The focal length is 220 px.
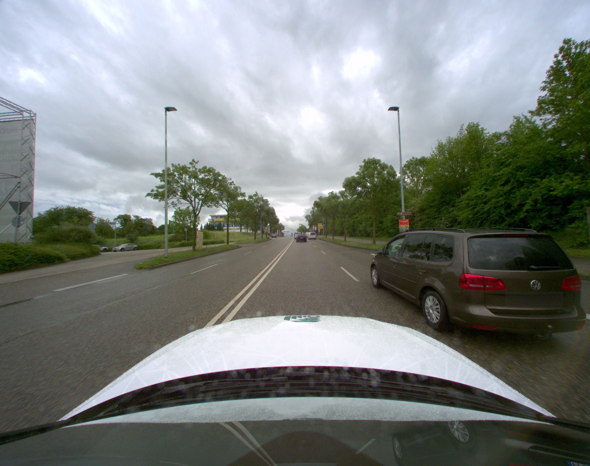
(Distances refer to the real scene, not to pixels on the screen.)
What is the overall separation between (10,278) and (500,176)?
24.5 m

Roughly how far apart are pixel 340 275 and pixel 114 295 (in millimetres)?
6855

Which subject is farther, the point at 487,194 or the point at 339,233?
the point at 339,233

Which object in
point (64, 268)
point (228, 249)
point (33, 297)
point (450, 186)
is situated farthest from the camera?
point (228, 249)

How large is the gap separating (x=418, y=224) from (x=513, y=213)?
990cm

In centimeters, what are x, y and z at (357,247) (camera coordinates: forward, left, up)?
(2151, -568, -150)

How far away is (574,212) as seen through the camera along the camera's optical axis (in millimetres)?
10238

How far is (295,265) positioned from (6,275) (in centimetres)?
1248

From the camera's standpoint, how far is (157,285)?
723 cm

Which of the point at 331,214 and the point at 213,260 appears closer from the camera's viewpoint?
the point at 213,260

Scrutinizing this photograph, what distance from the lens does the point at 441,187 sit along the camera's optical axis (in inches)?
751

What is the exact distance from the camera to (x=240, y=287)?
640 centimetres

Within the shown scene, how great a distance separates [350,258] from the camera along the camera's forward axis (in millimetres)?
13423

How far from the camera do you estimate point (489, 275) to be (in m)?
2.56

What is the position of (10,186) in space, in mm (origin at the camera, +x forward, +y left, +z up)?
(14854, 19420, 2980)

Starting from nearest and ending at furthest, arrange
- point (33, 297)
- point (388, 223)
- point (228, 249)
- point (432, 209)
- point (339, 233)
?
point (33, 297) → point (432, 209) → point (228, 249) → point (388, 223) → point (339, 233)

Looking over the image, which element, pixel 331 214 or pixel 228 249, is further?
pixel 331 214

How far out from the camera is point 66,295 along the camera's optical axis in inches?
256

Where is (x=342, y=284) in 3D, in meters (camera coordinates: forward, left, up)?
(6.42, -1.26, -1.52)

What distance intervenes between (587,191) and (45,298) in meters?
21.4

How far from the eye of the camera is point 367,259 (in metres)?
12.8

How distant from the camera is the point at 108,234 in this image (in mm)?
56792

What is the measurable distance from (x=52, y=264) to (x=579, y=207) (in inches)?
1120
